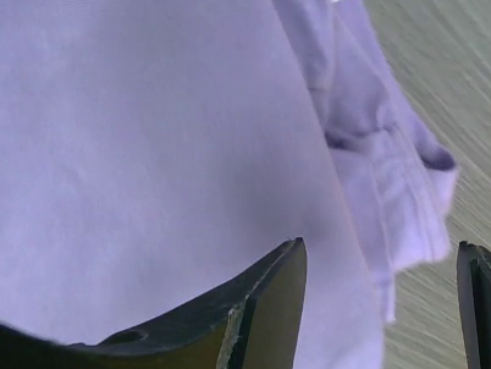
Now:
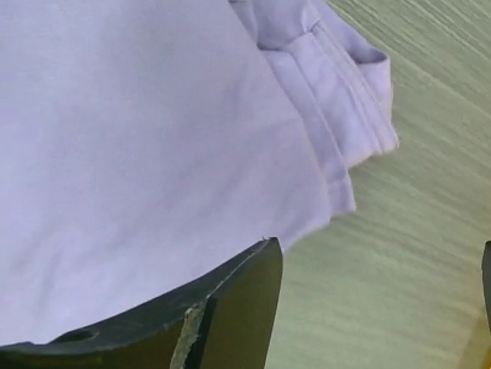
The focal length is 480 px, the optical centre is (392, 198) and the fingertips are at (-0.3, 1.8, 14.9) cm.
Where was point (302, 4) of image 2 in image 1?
[381, 96]
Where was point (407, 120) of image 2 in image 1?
[456, 221]
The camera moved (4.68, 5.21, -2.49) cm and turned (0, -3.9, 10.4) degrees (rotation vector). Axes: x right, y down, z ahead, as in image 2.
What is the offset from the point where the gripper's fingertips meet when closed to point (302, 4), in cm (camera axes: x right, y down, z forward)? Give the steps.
Same point in image 1: (381, 96)
Lens distortion: small
Corrected for the turn = (381, 96) rotated by (0, 3.9, -10.4) degrees = (395, 97)
Shift in x = 395 − 302 = 93 px
Pixels from centre = 395 − 392 = 3 px
Depth = (focal length × move right − pixels from centre × move ahead) / shift = (480 × 4.68 − 3 × (-2.49)) / 93 = (2246.4 − (-7.47)) / 93 = 2253.87 / 93 = 24.2 cm
Right of the camera = (x − centre x) × depth / focal length = (302 − 392) × 24.2 / 480 = -4.5 cm
Down from the camera = (y − centre y) × depth / focal length = (4 − 198) × 24.2 / 480 = -9.8 cm
Offset = (right, down, depth) − fingertips = (-4.5, -9.8, 24.2) − (-0.3, 1.8, 14.9) = (-4.2, -11.6, 9.3) cm
Is that point where the fingertips would close? no
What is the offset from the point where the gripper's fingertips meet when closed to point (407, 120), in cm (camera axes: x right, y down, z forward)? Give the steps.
Same point in image 1: (456, 221)
Lens distortion: small
Corrected for the turn = (456, 221) rotated by (0, 3.9, -10.4) degrees = (493, 206)
Shift in x = 493 − 407 = 86 px
Pixels from centre = 493 − 392 = 101 px
Depth = (focal length × move right − pixels from centre × move ahead) / shift = (480 × 4.68 − 101 × (-2.49)) / 86 = (2246.4 − (-251.49)) / 86 = 2497.89 / 86 = 29.0 cm
Right of the camera = (x − centre x) × depth / focal length = (407 − 392) × 29.0 / 480 = 0.9 cm
Down from the camera = (y − centre y) × depth / focal length = (120 − 198) × 29.0 / 480 = -4.7 cm
Offset = (right, down, depth) − fingertips = (0.9, -4.7, 29.0) − (-0.3, 1.8, 14.9) = (1.2, -6.5, 14.1) cm
Is that point where the fingertips would close? no
